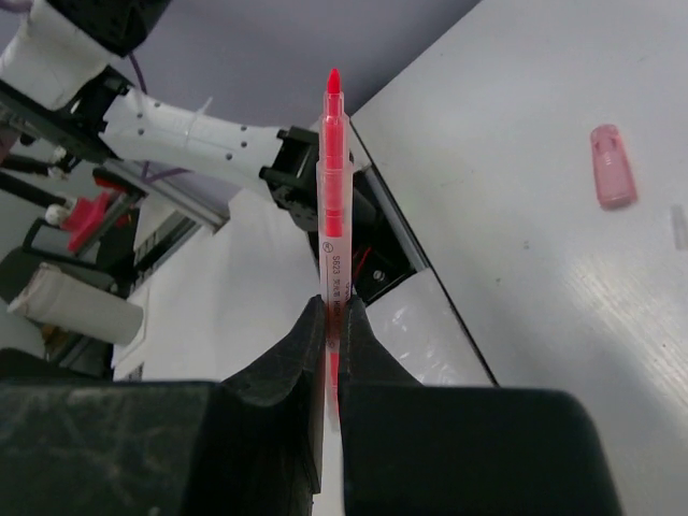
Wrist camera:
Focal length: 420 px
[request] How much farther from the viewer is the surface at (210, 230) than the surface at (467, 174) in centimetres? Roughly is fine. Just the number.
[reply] 32
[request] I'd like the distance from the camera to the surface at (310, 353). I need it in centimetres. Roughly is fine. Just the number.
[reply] 10
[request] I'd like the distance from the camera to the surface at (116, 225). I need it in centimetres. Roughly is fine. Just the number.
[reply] 139
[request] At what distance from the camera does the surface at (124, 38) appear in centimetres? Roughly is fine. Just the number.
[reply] 30
